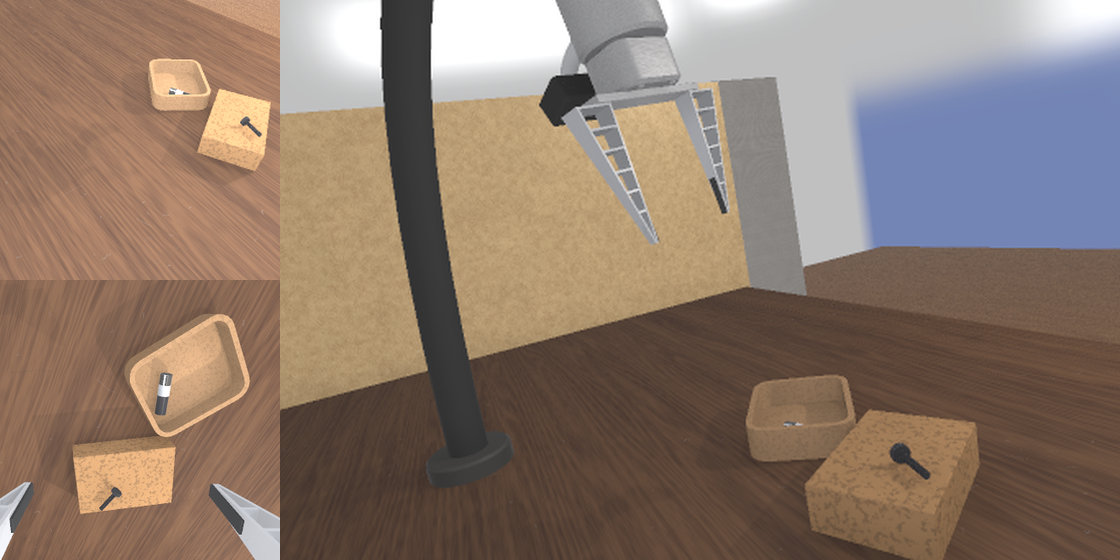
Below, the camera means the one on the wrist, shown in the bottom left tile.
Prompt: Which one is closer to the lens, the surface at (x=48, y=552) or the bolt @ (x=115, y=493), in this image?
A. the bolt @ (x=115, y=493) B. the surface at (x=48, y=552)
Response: A

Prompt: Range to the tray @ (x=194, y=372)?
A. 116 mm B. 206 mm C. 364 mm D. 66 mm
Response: C

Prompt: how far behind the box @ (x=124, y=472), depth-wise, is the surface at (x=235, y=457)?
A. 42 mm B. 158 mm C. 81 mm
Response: C

